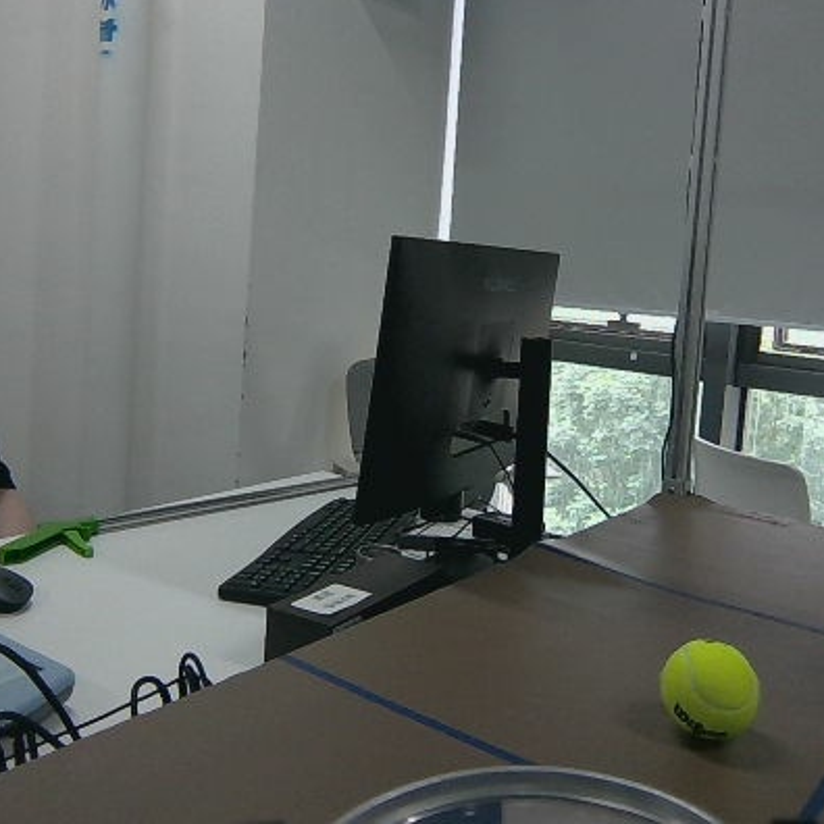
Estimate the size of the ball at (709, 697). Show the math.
Actual size ~ 6.7 cm
Endpoints: (709, 639), (709, 739)
Apparent size = 739 - 639 = 100 px
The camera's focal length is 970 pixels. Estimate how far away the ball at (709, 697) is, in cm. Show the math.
Depth = focal length * actual size / apparent size = 970 * 6.7 / 100 = 65.0 cm
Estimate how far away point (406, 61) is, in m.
2.83
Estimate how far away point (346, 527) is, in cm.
143.1
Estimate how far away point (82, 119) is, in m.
2.58
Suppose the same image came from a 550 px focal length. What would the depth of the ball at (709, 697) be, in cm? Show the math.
Depth = focal length * actual size / apparent size = 550 * 6.7 / 100 = 36.9 cm
